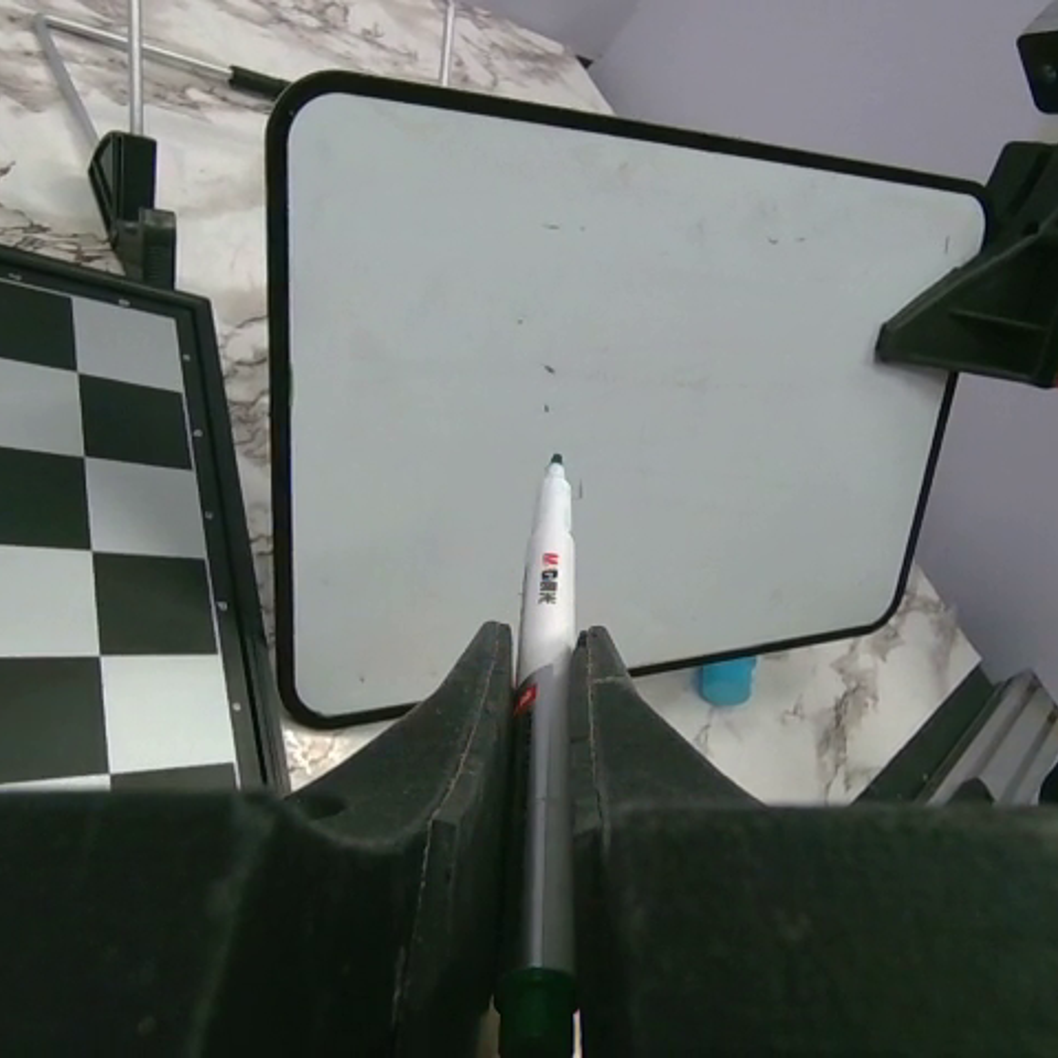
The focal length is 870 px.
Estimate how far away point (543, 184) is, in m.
0.271
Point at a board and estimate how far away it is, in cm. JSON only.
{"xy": [67, 618], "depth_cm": 25.0}
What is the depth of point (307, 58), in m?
0.533
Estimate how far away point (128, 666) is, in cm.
25.4
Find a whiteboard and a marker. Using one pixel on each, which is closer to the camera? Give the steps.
Whiteboard: pixel (514, 285), depth: about 27.9 cm
Marker: pixel (547, 660), depth: about 12.8 cm
Depths: 12.8 < 27.9
Answer: marker
